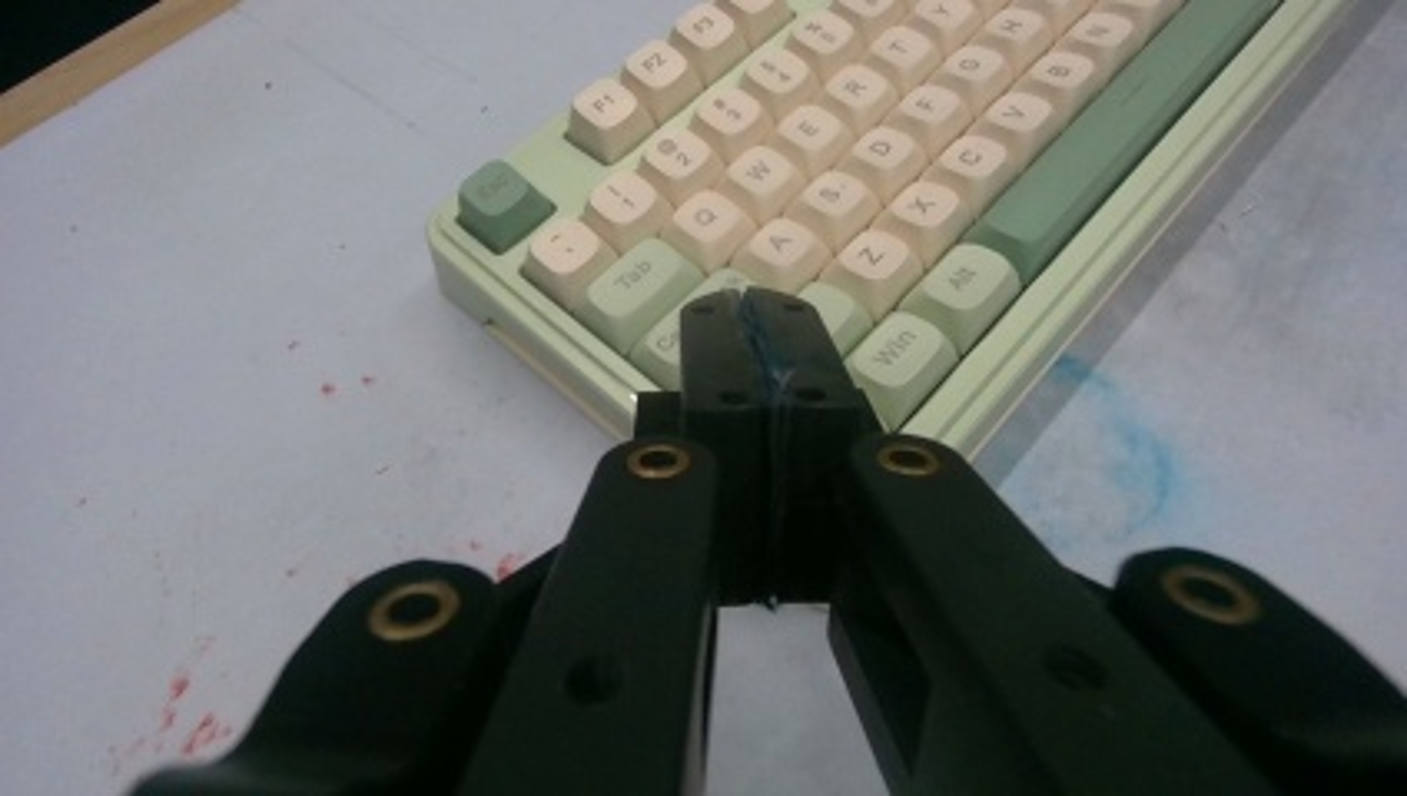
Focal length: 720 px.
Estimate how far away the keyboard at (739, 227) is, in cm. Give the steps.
Actual span: about 18.2 cm
Edge pixels: (429, 227), (1163, 227)
Apparent span = 1163 - 429 = 734 px
Depth = focal length * actual span / apparent span = 720 * 18.2 / 734 = 17.9 cm
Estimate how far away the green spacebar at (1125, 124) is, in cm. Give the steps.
Actual span: about 1.7 cm
Edge pixels: (1096, 97), (1150, 147)
Apparent span = sqrt((1150 - 1096)^2 + (147 - 97)^2) = 74 px
Depth = focal length * actual span / apparent span = 720 * 1.7 / 74 = 16.5 cm
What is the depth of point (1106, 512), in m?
0.153
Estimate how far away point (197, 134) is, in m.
0.281
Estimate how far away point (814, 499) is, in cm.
8.9
